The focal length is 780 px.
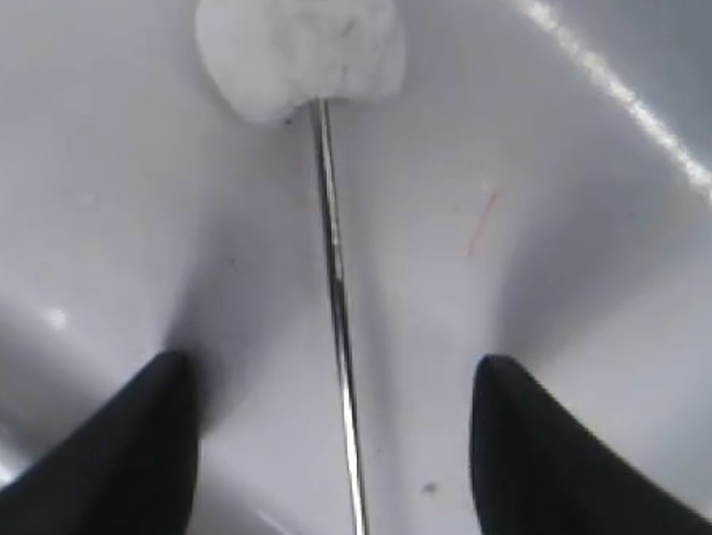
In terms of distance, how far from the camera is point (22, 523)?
0.072 metres

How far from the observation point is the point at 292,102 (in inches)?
4.49

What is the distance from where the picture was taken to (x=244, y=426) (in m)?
0.130

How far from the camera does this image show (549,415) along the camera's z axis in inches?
3.93

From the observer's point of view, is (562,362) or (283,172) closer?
(283,172)

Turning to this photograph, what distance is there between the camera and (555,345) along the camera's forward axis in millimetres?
138

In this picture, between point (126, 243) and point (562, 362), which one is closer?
point (126, 243)

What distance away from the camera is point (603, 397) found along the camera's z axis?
0.143 meters

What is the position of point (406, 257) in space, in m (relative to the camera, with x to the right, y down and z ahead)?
(0.008, -0.002, 0.126)

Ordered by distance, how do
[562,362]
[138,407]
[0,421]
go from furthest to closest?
[562,362] > [0,421] > [138,407]

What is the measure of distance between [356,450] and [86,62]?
0.249ft

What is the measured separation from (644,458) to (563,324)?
0.105ft

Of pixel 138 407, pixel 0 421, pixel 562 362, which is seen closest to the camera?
pixel 138 407

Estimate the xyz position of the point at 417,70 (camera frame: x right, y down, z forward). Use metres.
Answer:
(0.009, -0.030, 0.117)

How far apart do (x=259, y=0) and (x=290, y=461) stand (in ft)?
0.244

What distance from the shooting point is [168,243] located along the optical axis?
4.60 inches

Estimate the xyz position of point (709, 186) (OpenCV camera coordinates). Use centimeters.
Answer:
(5.9, -1.4, 13.4)

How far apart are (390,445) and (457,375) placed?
17 millimetres

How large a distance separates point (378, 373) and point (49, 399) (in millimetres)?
51

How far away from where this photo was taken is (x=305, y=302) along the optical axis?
125 mm

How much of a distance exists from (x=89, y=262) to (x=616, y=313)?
88 millimetres

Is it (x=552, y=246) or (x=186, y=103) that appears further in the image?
(x=552, y=246)

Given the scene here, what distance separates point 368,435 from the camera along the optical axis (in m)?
0.135
